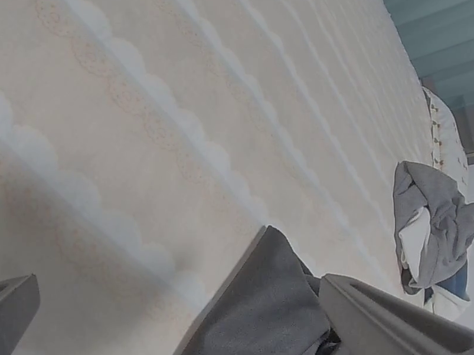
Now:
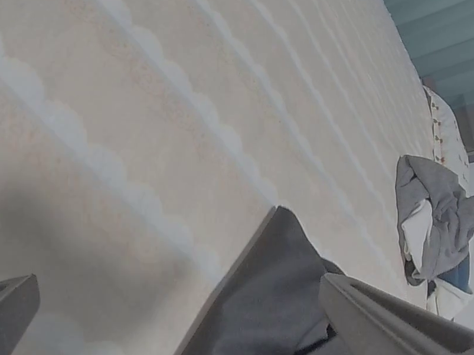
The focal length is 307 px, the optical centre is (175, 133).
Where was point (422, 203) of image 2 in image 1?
[421, 210]
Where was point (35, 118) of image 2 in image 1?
[1, 146]
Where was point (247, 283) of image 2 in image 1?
[231, 311]
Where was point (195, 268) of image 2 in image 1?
[177, 297]
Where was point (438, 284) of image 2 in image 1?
[436, 291]
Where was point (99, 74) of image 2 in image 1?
[73, 93]
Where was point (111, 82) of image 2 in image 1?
[87, 102]
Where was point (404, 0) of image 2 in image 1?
[404, 1]
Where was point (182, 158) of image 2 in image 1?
[164, 182]
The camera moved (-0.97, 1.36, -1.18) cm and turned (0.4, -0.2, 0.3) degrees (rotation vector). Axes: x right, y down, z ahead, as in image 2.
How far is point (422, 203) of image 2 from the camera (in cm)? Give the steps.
Match in image 1: (421, 210)
Lens distortion: too large to triangulate
Depth ~ 45.9 cm
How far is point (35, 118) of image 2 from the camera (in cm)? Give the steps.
Match in image 1: (1, 146)
Lens distortion: too large to triangulate
Depth ~ 13.4 cm
